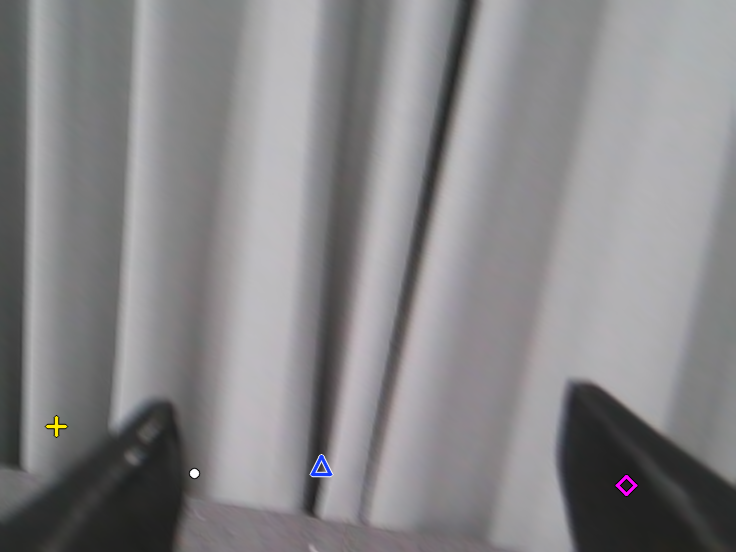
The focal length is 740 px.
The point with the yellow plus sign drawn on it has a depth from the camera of 0.715 metres.
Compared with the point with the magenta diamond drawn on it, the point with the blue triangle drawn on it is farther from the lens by 0.599 metres.
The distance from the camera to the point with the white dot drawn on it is 0.728 metres.
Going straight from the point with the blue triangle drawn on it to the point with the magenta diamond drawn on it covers 0.621 metres.
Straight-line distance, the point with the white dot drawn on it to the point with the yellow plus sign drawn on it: 0.138 metres.
